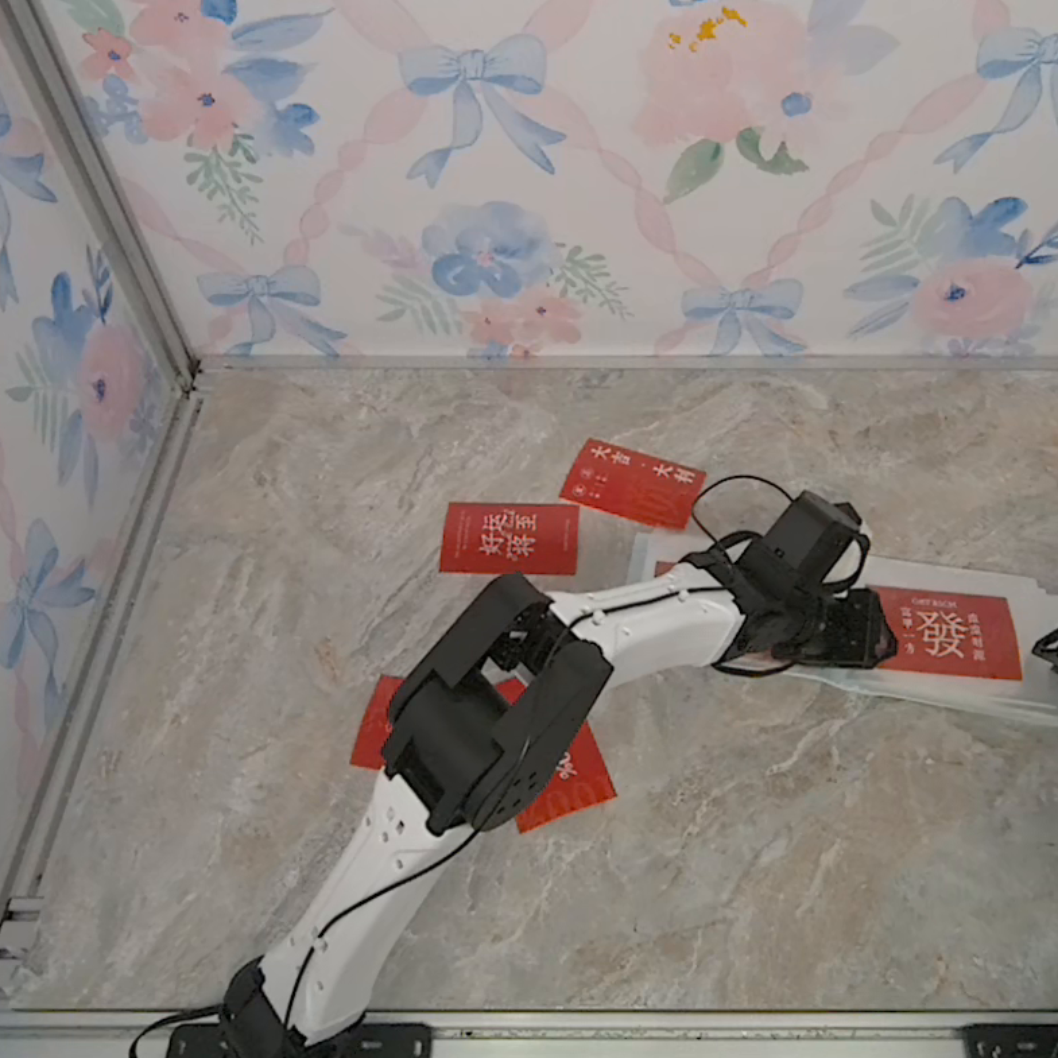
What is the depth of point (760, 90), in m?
0.999
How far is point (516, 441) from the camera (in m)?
1.158
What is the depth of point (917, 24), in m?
0.946
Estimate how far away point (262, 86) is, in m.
0.988
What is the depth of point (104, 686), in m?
0.986
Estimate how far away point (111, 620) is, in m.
1.050
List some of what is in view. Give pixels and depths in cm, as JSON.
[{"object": "red card", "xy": [473, 533], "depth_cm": 106.5}, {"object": "red card", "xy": [632, 483], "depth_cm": 111.4}]
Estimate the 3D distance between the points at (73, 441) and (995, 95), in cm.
99.9
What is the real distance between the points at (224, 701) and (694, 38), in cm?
77.3
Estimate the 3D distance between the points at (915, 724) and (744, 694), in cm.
16.1
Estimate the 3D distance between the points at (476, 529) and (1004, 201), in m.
0.673
